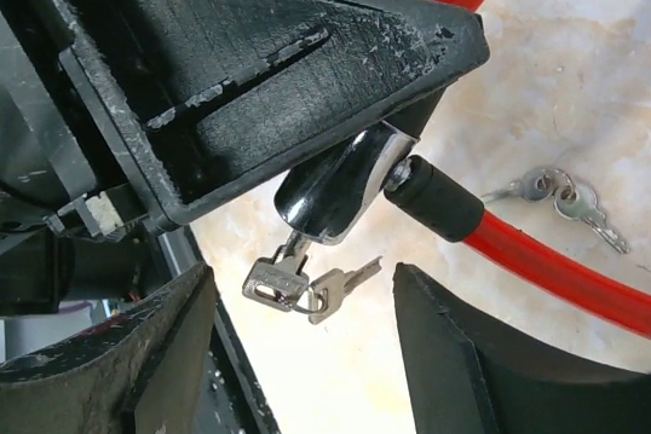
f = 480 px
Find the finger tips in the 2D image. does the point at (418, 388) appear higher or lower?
The point at (418, 388) is lower in the 2D image.

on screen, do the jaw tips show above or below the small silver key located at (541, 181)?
In the frame, the jaw tips are below the small silver key located at (541, 181).

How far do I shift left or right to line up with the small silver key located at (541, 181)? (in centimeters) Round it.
Just about 9 centimeters to the right.

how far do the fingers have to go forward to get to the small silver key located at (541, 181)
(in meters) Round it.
0.05 meters or so.

